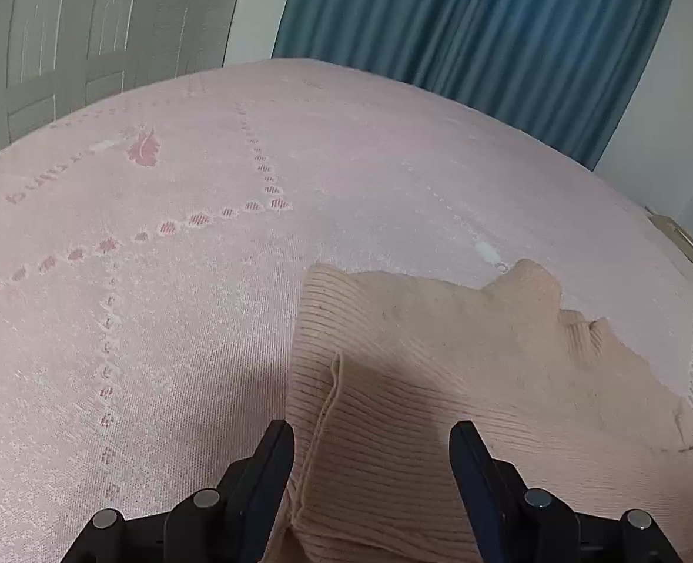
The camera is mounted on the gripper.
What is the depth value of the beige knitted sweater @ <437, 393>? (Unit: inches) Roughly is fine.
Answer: around 6 in
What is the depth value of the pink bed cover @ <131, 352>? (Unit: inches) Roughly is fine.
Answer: around 6 in
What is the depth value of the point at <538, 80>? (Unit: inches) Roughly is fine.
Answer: around 59 in
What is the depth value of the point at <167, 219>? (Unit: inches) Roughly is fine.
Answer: around 10 in
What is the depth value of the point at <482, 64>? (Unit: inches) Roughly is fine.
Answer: around 60 in
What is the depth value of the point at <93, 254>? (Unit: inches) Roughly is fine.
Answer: around 8 in
